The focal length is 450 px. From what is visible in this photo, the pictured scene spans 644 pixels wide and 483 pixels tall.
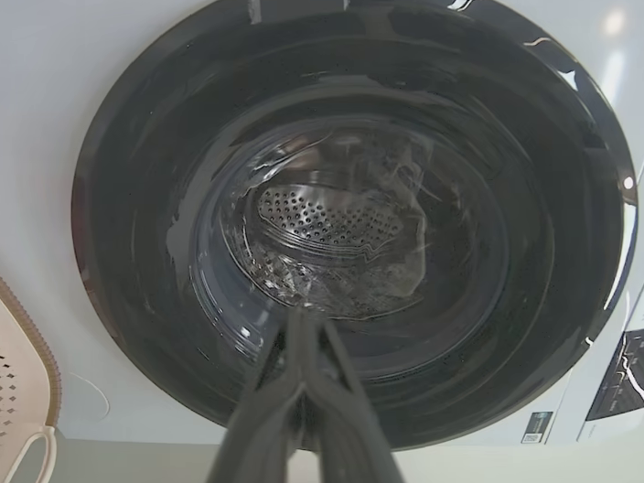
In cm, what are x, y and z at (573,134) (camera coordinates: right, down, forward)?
(18.5, -7.8, 34.1)

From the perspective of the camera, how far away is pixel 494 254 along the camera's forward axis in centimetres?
41.3

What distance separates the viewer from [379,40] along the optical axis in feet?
1.04

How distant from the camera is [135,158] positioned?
1.186ft

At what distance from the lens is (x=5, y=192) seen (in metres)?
0.42

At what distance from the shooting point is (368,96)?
0.34 m

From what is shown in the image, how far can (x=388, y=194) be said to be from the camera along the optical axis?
1.390 feet

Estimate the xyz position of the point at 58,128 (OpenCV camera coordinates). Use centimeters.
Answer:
(-22.8, -9.8, 38.6)

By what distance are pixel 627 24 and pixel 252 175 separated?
0.31 metres

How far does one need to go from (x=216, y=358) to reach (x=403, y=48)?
14.17 inches

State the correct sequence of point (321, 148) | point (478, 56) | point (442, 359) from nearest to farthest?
point (478, 56) → point (321, 148) → point (442, 359)

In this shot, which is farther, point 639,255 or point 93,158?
point 639,255

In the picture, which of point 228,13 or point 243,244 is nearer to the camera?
point 228,13

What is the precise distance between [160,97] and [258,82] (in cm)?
7.4

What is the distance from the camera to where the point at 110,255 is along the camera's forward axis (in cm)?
40.3

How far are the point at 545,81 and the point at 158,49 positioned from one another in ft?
0.91

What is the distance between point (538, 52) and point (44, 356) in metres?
0.55

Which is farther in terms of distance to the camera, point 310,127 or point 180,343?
point 180,343

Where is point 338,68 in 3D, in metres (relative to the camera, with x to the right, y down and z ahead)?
(0.011, -0.121, 0.326)

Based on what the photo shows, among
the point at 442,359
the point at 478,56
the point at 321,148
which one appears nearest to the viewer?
the point at 478,56

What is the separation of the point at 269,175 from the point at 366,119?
10.2cm

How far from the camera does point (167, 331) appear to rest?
18.17 inches

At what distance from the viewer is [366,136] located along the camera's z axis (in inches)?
14.86
